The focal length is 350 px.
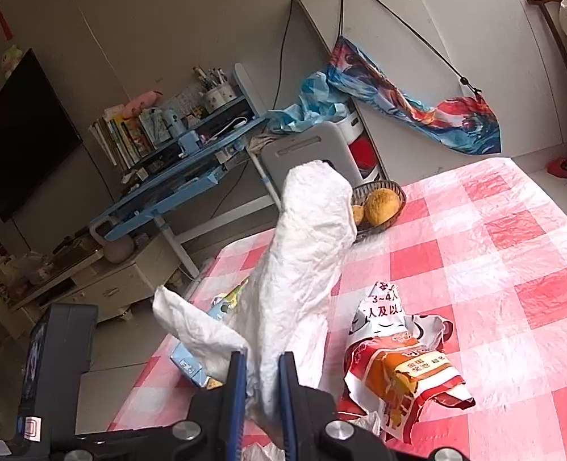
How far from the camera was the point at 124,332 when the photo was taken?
5.316 feet

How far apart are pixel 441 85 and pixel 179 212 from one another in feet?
4.378

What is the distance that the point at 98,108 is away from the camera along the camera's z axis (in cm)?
157.8

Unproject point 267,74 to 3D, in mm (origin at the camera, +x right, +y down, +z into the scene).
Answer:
(-58, -673, 1399)

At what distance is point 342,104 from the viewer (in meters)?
1.157

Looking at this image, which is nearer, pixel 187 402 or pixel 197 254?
pixel 187 402

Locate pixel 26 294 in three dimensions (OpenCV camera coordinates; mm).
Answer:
(-1803, 388, 1950)

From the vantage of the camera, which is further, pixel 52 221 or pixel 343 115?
pixel 52 221

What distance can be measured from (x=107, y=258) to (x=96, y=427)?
842 millimetres

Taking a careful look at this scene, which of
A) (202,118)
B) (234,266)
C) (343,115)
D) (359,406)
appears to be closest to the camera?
(359,406)

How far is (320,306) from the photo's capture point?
139 millimetres

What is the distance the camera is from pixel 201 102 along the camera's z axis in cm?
146.7

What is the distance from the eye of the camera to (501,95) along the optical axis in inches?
40.47

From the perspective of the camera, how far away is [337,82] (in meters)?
1.113

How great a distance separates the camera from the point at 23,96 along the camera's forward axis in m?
1.539

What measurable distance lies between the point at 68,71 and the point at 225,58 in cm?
90.2

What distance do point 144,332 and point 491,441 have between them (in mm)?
1609

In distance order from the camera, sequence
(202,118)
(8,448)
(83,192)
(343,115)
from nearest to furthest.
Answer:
(8,448) → (343,115) → (202,118) → (83,192)

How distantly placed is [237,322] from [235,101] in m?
1.349

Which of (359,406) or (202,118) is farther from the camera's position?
(202,118)

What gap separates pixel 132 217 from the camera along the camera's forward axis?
124.0cm

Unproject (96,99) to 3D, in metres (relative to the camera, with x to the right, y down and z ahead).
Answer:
(-0.956, -0.720, 1.557)

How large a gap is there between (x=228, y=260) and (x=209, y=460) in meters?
0.500
